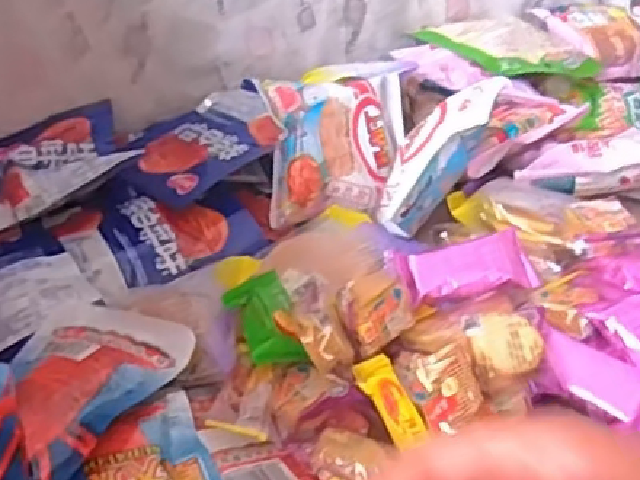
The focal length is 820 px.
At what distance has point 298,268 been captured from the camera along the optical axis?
0.55 meters

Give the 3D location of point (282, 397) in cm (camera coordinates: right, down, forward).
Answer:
(-2.1, 9.0, 46.3)

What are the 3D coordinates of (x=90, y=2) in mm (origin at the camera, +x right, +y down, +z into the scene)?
(-184, -191, 651)

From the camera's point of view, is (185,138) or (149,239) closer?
(149,239)

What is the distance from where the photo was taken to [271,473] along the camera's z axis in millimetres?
421

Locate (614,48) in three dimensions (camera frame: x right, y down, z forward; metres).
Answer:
(0.266, -0.173, 0.751)

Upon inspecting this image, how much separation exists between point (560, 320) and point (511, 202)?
111mm

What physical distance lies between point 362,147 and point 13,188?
26.0cm

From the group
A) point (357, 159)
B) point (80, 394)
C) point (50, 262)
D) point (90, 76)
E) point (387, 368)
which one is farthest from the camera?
point (90, 76)

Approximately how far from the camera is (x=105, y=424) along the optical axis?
41.9 cm

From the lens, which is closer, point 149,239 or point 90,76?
point 149,239

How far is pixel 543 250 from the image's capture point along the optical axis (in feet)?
1.80

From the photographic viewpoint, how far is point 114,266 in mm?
555

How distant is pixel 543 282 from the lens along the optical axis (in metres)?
0.53

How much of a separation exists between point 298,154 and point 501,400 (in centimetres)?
24.4

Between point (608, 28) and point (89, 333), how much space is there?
543 mm

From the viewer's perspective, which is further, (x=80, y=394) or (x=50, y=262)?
(x=50, y=262)

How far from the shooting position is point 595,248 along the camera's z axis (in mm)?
517

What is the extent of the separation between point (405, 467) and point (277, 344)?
19.4cm

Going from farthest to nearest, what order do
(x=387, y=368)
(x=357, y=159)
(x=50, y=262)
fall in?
(x=357, y=159) → (x=50, y=262) → (x=387, y=368)

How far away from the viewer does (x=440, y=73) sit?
2.185 feet

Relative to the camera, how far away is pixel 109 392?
1.428 feet

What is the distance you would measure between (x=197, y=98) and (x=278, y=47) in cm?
8.7
